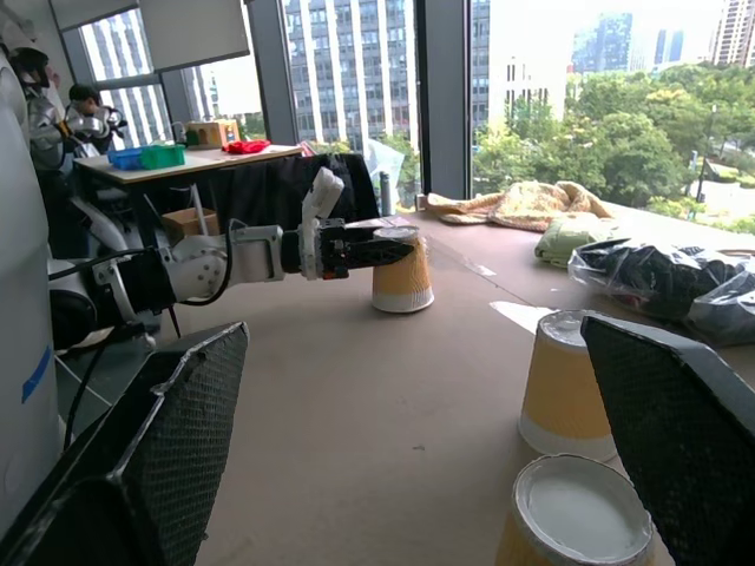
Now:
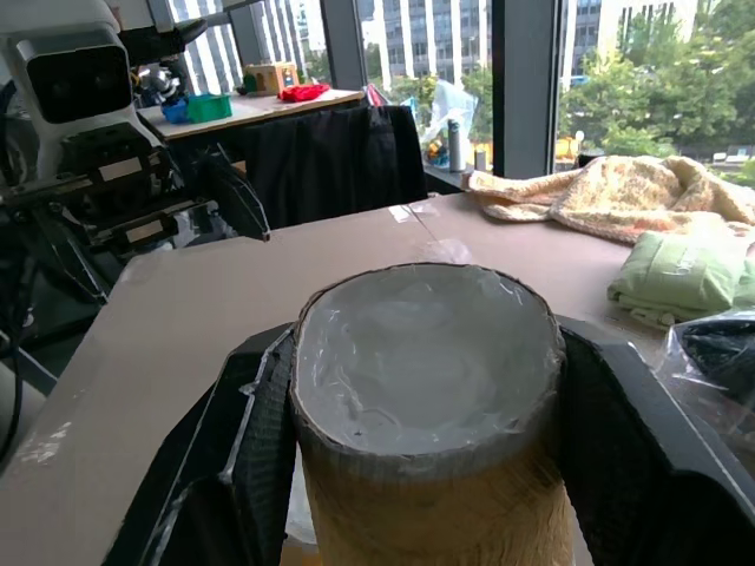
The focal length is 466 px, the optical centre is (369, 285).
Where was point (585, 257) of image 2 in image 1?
[516, 241]
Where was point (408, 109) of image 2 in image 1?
[360, 156]
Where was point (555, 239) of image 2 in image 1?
[494, 232]
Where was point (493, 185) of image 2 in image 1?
[446, 202]
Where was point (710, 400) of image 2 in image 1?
[595, 277]
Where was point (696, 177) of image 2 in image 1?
[579, 193]
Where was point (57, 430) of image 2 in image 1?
hidden
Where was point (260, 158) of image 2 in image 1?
[234, 194]
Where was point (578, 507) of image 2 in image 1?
on the gripper
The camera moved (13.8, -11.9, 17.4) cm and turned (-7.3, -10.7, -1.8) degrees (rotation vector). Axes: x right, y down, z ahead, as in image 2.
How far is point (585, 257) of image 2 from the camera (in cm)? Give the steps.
Same point in image 1: (516, 241)
Lens distortion: small
Without the rotation = (516, 241) rotated by (7.3, 10.7, 1.8) degrees = (626, 180)
Parallax in y = 180 - 257 = -77 px
Pixels from centre = 180 - 285 = -105 px
Depth = (focal length * move down - pixels from centre * move ahead) / parallax = (466 * (-11.9) - (-105) * 17.4) / (-77) = (-5545.4 - (-1827)) / (-77) = -3718.4 / (-77) = 48.3 cm
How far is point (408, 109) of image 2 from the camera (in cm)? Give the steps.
Same point in image 1: (360, 156)
Lens distortion: small
Without the rotation = (360, 156) rotated by (7.3, 10.7, 1.8) degrees = (455, 88)
Parallax in x = 455 - 408 = 47 px
Pixels from centre = 455 - 369 = 86 px
Depth = (focal length * move right - pixels from centre * move ahead) / parallax = (466 * 13.8 - 86 * 17.4) / 47 = (6430.8 - 1496.4) / 47 = 4934.4 / 47 = 105.0 cm
